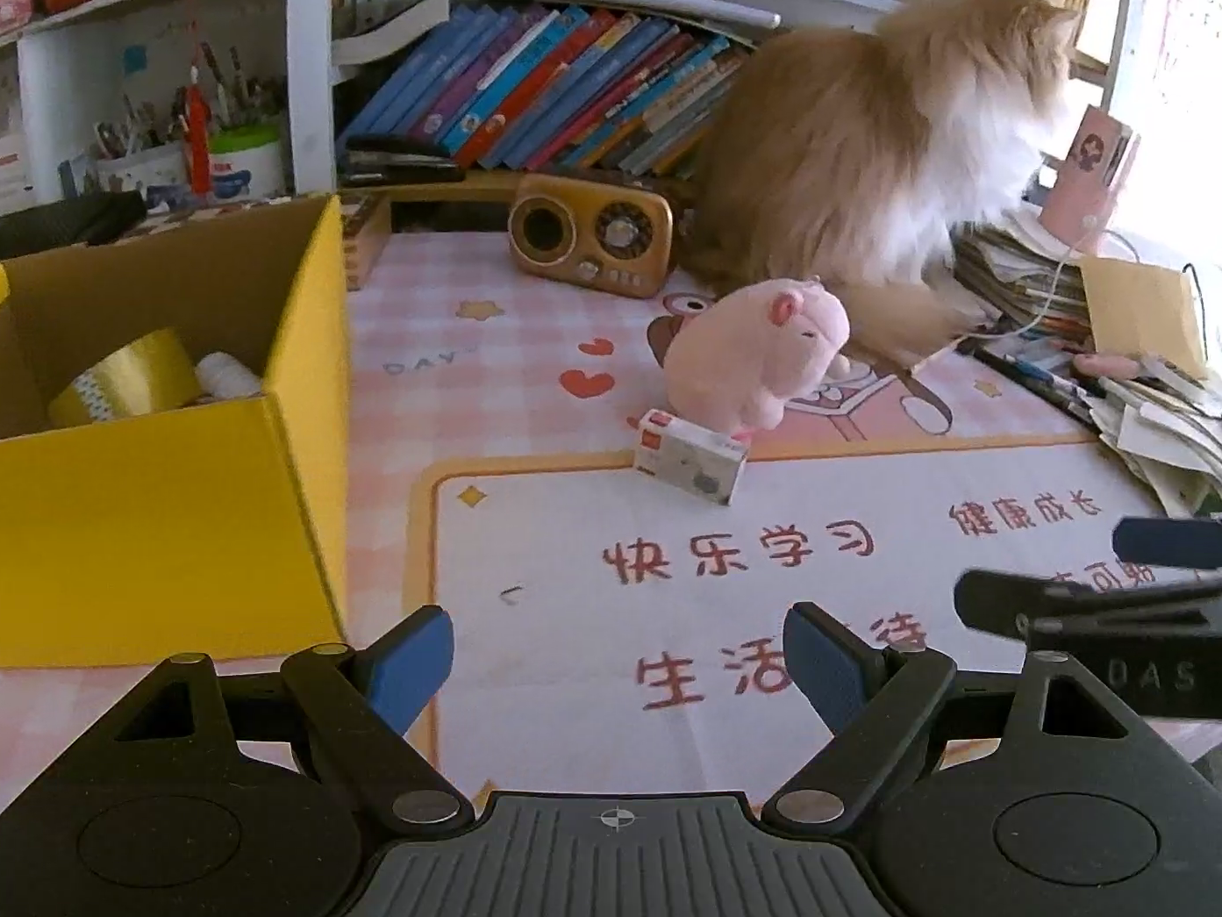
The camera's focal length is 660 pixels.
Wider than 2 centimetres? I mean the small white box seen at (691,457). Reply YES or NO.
YES

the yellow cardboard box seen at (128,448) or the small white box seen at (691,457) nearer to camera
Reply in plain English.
Looking at the yellow cardboard box seen at (128,448) and the small white box seen at (691,457), the camera sits closer to the yellow cardboard box.

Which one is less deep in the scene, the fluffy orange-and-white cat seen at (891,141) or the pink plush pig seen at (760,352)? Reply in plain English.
Comparing the fluffy orange-and-white cat seen at (891,141) with the pink plush pig seen at (760,352), the nearer to the camera is the pink plush pig.

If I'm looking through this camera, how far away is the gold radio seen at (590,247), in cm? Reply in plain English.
The z-distance from the camera to the gold radio seen at (590,247) is 48.5 centimetres.

